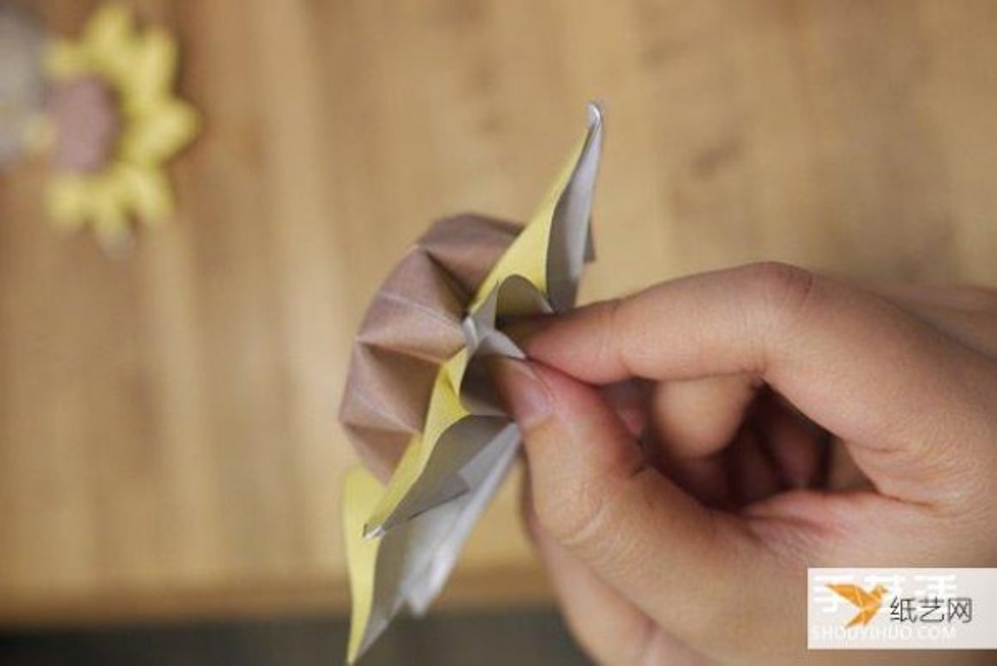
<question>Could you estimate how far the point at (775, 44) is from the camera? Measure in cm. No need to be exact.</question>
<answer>approx. 36 cm</answer>
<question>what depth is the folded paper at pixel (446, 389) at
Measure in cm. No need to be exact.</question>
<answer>approx. 28 cm</answer>
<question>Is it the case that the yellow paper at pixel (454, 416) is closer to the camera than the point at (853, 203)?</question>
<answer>yes</answer>
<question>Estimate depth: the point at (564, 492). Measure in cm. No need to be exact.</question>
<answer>approx. 28 cm</answer>
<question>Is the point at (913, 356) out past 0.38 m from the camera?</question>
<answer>no</answer>
